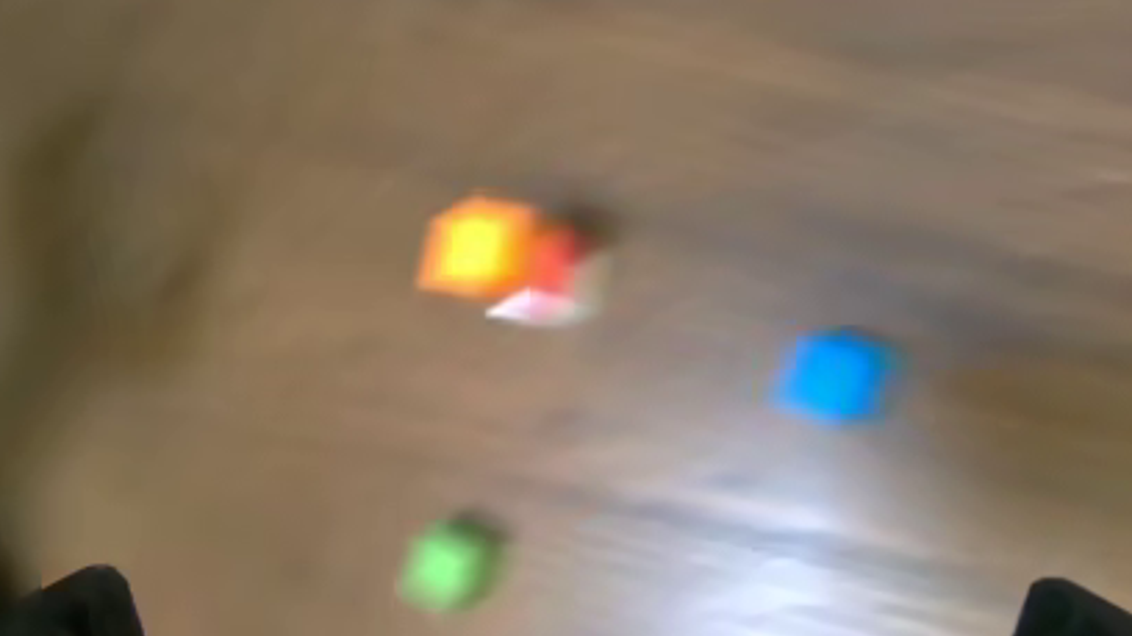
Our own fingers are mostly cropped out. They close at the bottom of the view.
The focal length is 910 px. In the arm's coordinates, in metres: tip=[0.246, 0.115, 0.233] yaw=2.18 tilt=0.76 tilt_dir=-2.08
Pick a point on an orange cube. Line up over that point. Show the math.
Orange cube: pixel (484, 229)
Spot straight below the gripper: (839, 546)
Offset right in the picture: about -0.112 m
Offset up in the picture: about 0.107 m
Picture right, in the arm's axes = (cos(yaw), sin(yaw)) = (cos(2.18), sin(2.18)) = (-0.572, 0.820)
Picture up, in the arm's axes = (-sin(yaw), cos(yaw)) = (-0.820, -0.572)
Move = offset right * picture right + offset up * picture up = -0.112 * (-0.572, 0.820) + 0.107 * (-0.820, -0.572) = (-0.024, -0.153) m
New position = tip + move = (0.246, 0.115) + (-0.024, -0.153) = (0.222, -0.038) m
Distance to move = sqrt((-0.024)^2 + (-0.153)^2) = 0.155 m
Lined up before the move (within 0.02 m)? 0.155 >= 0.02, so no
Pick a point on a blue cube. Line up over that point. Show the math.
Blue cube: pixel (836, 381)
Spot straight below the gripper: (839, 546)
Offset right in the picture: about 0.004 m
Offset up in the picture: about 0.056 m
Picture right, in the arm's axes = (cos(yaw), sin(yaw)) = (cos(2.18), sin(2.18)) = (-0.572, 0.820)
Picture up, in the arm's axes = (-sin(yaw), cos(yaw)) = (-0.820, -0.572)
Move = offset right * picture right + offset up * picture up = 0.004 * (-0.572, 0.820) + 0.056 * (-0.820, -0.572) = (-0.048, -0.029) m
New position = tip + move = (0.246, 0.115) + (-0.048, -0.029) = (0.198, 0.086) m
Distance to move = sqrt((-0.048)^2 + (-0.029)^2) = 0.056 m
Lined up before the move (within 0.02 m)? 0.056 >= 0.02, so no
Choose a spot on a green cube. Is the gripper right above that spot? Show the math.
Green cube: pixel (453, 556)
Spot straight below the gripper: (839, 546)
Offset right in the picture: about -0.150 m
Offset up in the picture: about -0.011 m
Picture right, in the arm's axes = (cos(yaw), sin(yaw)) = (cos(2.18), sin(2.18)) = (-0.572, 0.820)
Picture up, in the arm's axes = (-sin(yaw), cos(yaw)) = (-0.820, -0.572)
Move = offset right * picture right + offset up * picture up = -0.150 * (-0.572, 0.820) + (-0.011) * (-0.820, -0.572) = (0.095, -0.117) m
New position = tip + move = (0.246, 0.115) + (0.095, -0.117) = (0.341, -0.002) m
Distance to move = sqrt(0.095^2 + (-0.117)^2) = 0.151 m
Lined up (within 0.02 m)? 0.151 >= 0.02, so no
